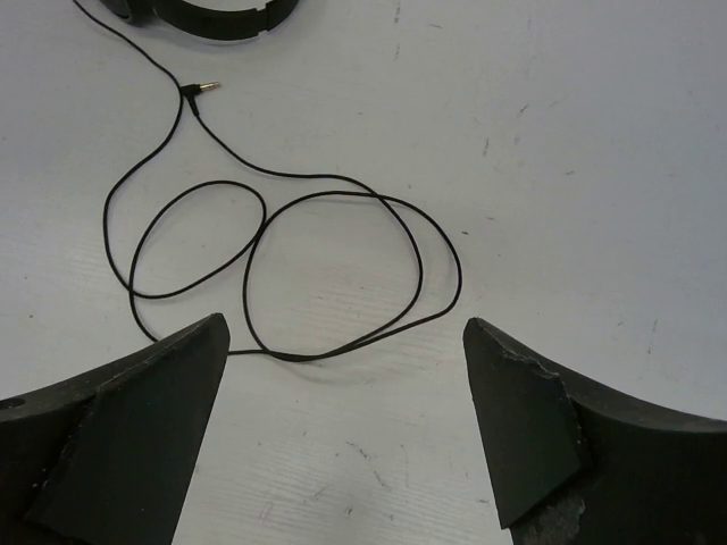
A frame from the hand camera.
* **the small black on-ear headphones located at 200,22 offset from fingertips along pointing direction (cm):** 26.4
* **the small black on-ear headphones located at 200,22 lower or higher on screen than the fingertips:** higher
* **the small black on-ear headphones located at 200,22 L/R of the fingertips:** left
